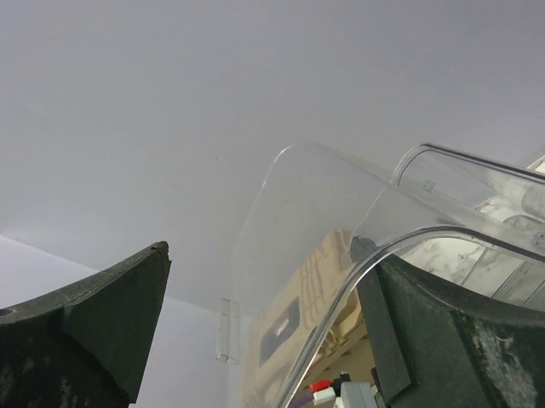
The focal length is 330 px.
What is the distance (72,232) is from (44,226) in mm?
78

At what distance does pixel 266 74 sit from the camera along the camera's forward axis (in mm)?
562

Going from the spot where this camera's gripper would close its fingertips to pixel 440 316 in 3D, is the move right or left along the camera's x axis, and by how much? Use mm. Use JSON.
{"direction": "right", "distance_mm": 43}

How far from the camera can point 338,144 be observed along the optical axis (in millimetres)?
631

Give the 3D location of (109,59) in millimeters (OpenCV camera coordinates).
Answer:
(-291, -258, 579)

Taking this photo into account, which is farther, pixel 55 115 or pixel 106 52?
pixel 55 115

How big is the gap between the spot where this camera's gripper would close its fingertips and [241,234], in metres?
0.652

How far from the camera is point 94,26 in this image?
547 millimetres

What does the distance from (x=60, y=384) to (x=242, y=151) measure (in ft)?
2.011

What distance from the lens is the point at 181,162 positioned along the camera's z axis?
27.72 inches

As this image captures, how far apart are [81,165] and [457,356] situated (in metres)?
0.834

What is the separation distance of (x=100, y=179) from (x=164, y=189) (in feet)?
0.505

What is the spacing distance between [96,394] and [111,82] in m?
0.640

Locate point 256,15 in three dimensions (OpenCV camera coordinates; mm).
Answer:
(-28, -292, 506)

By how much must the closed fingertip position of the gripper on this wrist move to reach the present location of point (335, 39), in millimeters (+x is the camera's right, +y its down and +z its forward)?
(100, -278, 364)

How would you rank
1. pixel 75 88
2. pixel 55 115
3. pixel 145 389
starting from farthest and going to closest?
pixel 145 389
pixel 55 115
pixel 75 88

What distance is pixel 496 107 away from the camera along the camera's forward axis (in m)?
0.547

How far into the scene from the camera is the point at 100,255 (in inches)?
37.65

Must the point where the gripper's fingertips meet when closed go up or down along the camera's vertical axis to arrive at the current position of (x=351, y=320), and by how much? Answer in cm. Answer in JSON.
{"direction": "down", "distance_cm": 17.0}

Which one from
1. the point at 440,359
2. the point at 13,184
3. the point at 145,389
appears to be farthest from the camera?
the point at 145,389

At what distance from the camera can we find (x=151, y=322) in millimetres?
126

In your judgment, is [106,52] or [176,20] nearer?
[176,20]

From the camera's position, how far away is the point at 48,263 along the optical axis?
94.2 centimetres

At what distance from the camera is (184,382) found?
91.7 centimetres

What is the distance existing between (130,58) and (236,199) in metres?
0.340

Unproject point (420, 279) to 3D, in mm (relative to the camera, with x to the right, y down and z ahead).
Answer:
(42, 21, 96)

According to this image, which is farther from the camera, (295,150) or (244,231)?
(244,231)
